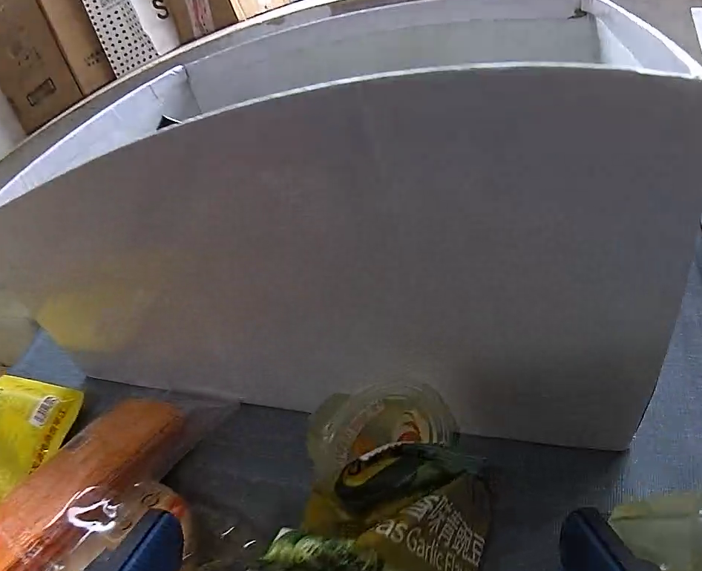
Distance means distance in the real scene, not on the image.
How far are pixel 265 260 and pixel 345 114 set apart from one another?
50mm

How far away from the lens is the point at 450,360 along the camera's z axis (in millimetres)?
125

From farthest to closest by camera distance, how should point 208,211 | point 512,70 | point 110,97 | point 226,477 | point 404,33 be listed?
1. point 110,97
2. point 404,33
3. point 226,477
4. point 208,211
5. point 512,70

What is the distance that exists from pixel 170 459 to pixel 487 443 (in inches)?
4.80

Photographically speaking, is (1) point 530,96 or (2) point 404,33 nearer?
(1) point 530,96

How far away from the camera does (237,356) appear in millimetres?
162

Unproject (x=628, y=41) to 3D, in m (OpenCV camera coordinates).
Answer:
(0.092, -0.091, 0.121)

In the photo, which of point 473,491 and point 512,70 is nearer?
point 512,70

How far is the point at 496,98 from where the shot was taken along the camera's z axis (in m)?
0.074

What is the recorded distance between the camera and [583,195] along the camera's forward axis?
79mm

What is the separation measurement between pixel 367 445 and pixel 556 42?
23.7 cm

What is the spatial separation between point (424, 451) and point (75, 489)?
125 mm

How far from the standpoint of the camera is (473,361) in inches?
4.79

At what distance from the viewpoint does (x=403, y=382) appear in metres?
0.140

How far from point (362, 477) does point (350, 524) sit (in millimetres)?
12

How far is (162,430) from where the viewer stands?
0.163 m

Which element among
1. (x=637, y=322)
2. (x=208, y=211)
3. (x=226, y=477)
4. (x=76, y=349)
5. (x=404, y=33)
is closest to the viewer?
(x=637, y=322)

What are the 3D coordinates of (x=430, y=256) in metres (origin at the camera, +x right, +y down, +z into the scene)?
(0.018, -0.007, 0.103)

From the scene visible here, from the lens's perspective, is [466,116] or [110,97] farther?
[110,97]

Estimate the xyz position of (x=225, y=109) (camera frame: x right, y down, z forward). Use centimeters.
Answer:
(-2.7, -4.0, 9.3)

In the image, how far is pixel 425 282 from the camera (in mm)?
109

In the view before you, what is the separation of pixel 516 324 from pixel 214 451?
5.11 inches

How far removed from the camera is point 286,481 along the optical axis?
15.3 centimetres
